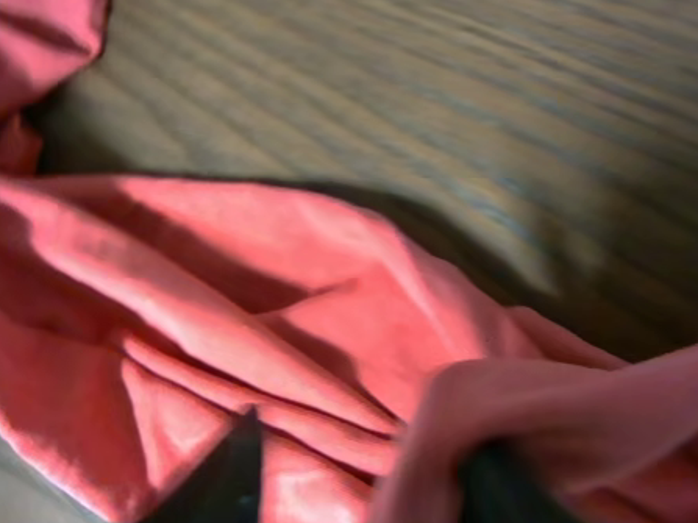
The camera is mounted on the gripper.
What is the depth value of point 500,284? Report lengths in inches.
7.0 inches

What is the depth value of point 270,316? Report lengths in inches.
7.6 inches

Which object has the greater depth, point 626,195 or point 36,323?
Point 36,323

What's the z-distance of point 502,164 from the camera? Report lengths in inches.
7.0 inches

Give me the range from the camera to point 417,100. Report lengths in inches.
7.4 inches

What is the distance between the camera and point 288,138? Report lengths in inches.
8.2 inches

Roughly how far is point 270,316 from point 626,195 in the actual scene? Report lengths in inches.
5.2 inches

